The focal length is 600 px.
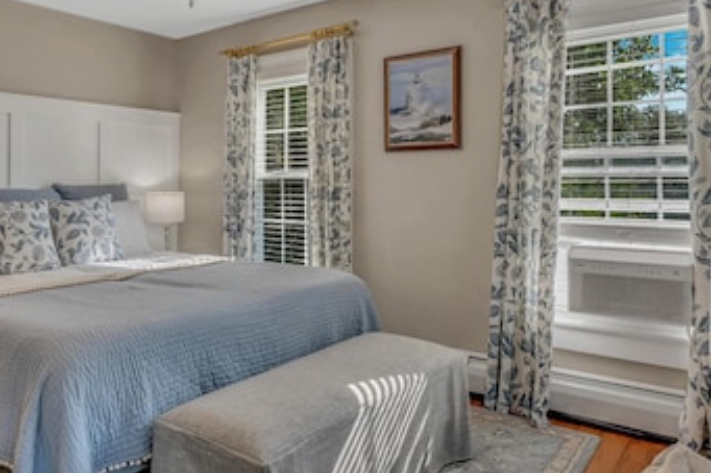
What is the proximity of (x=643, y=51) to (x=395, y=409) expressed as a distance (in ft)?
7.41

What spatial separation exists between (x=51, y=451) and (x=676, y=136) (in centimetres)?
314

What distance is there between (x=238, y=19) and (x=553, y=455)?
3.66 m

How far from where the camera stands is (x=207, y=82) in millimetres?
4957

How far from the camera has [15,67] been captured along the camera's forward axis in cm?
385

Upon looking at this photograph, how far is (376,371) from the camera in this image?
2.43 metres

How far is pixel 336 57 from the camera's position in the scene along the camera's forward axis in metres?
4.15

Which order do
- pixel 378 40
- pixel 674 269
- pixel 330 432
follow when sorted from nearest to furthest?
pixel 330 432
pixel 674 269
pixel 378 40

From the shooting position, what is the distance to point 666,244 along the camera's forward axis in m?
3.34

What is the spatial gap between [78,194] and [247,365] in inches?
89.0

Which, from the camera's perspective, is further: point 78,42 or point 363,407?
point 78,42

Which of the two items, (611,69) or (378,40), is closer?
(611,69)

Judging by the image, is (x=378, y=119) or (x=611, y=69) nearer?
(x=611, y=69)

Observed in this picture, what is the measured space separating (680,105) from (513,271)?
1139mm

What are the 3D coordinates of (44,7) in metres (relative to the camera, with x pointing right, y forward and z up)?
(-2.28, 4.00, 1.69)

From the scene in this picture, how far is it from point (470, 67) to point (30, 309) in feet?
9.22

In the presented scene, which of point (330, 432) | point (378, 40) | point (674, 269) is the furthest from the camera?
point (378, 40)

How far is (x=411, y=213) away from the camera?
13.2 feet

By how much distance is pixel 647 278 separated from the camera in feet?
11.0

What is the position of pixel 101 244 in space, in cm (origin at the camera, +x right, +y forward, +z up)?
(-162, 359, -5)

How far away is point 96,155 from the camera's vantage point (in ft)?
14.4

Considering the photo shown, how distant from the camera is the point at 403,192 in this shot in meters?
4.05

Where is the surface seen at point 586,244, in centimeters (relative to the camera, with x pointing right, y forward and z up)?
(120, 352, -3)
